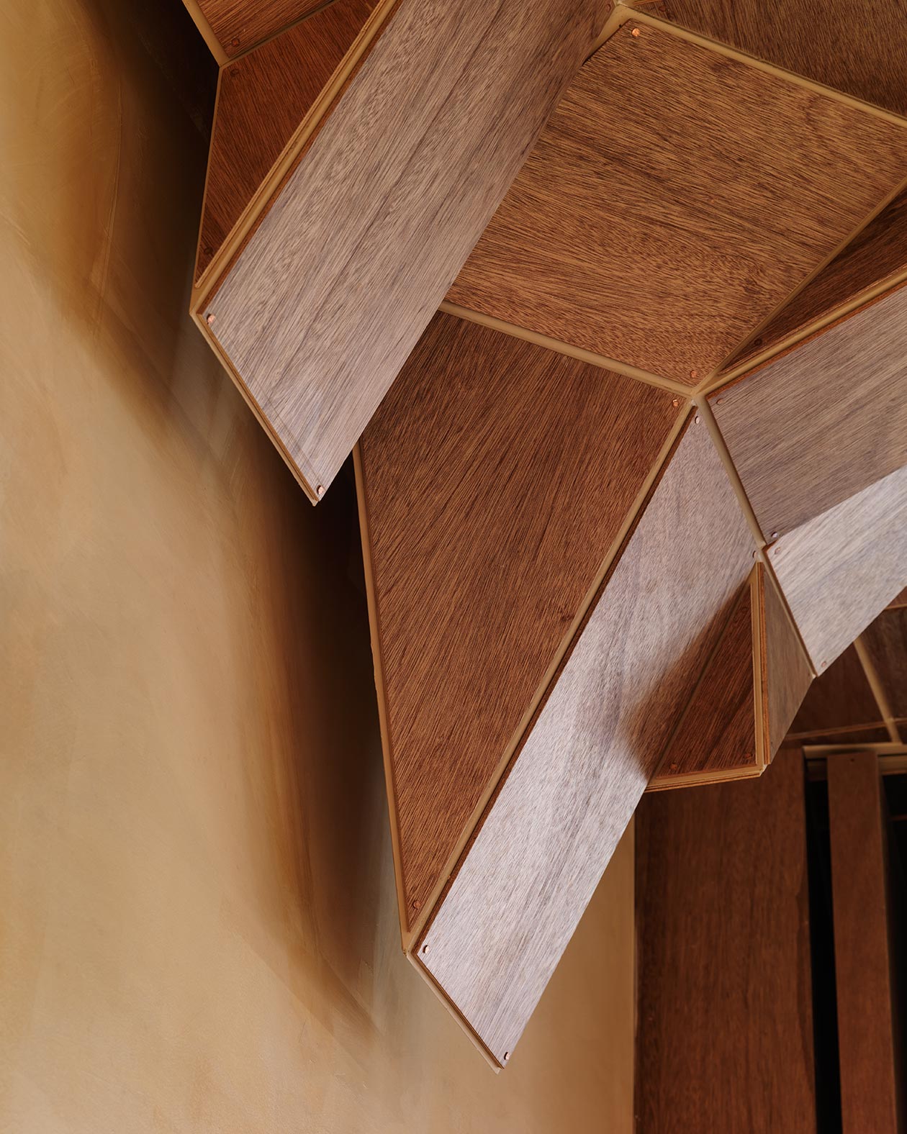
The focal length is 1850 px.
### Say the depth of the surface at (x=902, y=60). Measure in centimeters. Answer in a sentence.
The range from the camera to the surface at (x=902, y=60) is 234.2 cm.

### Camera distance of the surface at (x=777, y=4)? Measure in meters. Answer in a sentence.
Relative to the camera, the surface at (x=777, y=4) sits at a depth of 2.294 m.

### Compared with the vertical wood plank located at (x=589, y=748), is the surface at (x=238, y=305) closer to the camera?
yes

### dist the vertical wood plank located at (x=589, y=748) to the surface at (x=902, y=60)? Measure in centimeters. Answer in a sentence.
Between the vertical wood plank located at (x=589, y=748) and the surface at (x=902, y=60), the distance is 100.7 cm.

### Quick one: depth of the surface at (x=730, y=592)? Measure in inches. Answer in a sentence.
From where the picture was taken, the surface at (x=730, y=592) is about 108.2 in away.

